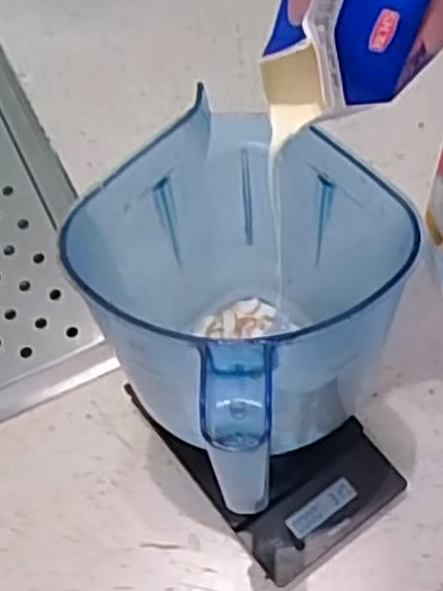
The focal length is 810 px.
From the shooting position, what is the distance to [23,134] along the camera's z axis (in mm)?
750

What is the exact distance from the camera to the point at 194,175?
0.47m

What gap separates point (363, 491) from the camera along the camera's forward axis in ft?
1.81

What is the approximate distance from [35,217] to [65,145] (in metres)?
0.08

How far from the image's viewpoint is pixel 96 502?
0.58m

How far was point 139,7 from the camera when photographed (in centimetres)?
81.1

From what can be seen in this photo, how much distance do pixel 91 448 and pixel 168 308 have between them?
13.9 centimetres

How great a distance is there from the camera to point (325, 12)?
0.35 meters

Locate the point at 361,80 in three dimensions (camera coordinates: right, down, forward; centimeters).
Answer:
(6.3, -9.6, 37.4)

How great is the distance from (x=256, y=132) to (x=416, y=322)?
0.786ft

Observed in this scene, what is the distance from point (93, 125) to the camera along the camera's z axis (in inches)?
29.34

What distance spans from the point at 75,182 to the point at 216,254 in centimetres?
24.5

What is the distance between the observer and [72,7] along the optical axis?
32.22 inches

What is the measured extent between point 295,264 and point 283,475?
14.9 centimetres

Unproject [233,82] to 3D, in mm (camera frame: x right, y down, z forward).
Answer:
(12, -192, 764)

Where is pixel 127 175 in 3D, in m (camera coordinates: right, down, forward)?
(-0.048, -0.061, 0.431)

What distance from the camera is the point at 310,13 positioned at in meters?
0.35

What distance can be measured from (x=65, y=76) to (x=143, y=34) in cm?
8.6
